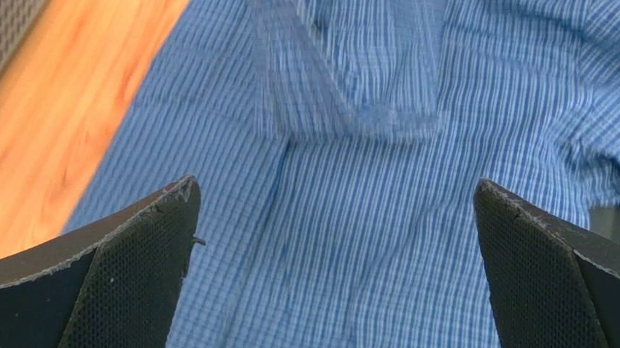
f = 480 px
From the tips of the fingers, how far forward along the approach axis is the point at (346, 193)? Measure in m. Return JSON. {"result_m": 0.133}
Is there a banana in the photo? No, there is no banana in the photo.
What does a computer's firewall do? It monitors network traffic and blocks connections that its rules don't allow.
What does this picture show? A blue striped garment or cloth lies on an orange-brown wooden-looking surface, with two dark textured gripper fingers at the lower left and right.
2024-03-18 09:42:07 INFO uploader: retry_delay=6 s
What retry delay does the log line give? 6 s
